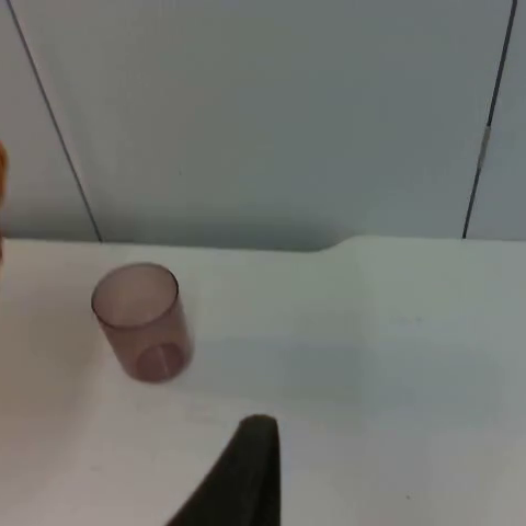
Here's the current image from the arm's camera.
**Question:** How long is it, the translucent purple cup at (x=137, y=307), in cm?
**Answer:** About 10.6 cm

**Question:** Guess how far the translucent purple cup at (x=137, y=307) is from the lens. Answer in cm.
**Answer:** About 57.2 cm

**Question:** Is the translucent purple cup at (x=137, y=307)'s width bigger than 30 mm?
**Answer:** Yes

